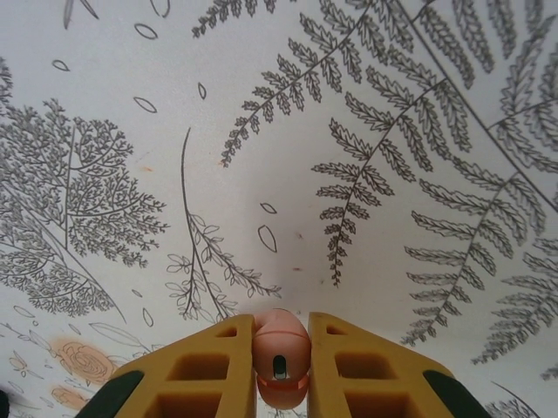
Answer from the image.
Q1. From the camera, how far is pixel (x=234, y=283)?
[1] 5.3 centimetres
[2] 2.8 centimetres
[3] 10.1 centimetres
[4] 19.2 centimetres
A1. [3] 10.1 centimetres

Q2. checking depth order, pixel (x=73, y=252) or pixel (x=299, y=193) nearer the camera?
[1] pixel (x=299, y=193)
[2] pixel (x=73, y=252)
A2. [1] pixel (x=299, y=193)

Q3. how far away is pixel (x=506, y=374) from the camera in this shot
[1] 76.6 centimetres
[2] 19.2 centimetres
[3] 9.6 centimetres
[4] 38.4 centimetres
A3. [3] 9.6 centimetres

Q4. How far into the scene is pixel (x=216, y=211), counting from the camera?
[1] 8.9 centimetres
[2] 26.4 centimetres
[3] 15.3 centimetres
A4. [1] 8.9 centimetres

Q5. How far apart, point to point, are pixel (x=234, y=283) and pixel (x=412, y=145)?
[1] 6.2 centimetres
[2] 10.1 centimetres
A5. [1] 6.2 centimetres

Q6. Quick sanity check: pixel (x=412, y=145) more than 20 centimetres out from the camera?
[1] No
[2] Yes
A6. [1] No

